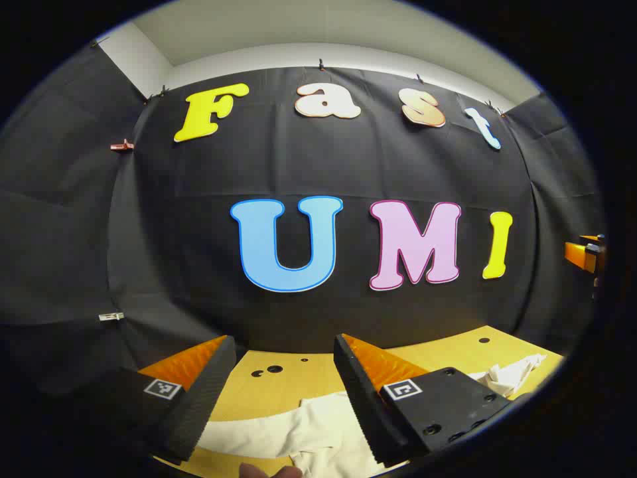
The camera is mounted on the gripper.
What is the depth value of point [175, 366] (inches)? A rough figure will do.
3in

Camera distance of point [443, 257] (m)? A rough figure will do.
0.66m

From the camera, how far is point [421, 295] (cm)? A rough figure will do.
67cm

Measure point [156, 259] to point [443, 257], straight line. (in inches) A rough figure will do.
39in

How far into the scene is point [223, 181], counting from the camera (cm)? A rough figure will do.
59cm

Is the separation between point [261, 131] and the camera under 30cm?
no

